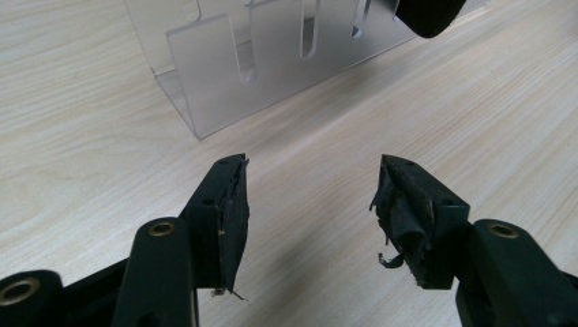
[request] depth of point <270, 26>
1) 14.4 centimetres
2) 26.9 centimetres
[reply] 1
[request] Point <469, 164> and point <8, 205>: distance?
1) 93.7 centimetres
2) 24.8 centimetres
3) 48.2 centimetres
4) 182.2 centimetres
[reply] 2
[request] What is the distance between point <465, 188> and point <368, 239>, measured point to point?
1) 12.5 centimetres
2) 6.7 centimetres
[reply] 2
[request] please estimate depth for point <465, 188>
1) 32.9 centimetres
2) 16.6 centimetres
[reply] 2
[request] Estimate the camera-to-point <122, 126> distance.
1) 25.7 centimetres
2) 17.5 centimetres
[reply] 2
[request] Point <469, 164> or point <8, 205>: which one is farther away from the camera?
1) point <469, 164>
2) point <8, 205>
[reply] 1
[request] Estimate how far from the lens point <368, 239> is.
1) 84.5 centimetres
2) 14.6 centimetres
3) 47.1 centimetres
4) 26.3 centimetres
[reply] 2
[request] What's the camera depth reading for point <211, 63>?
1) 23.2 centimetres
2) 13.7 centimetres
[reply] 2
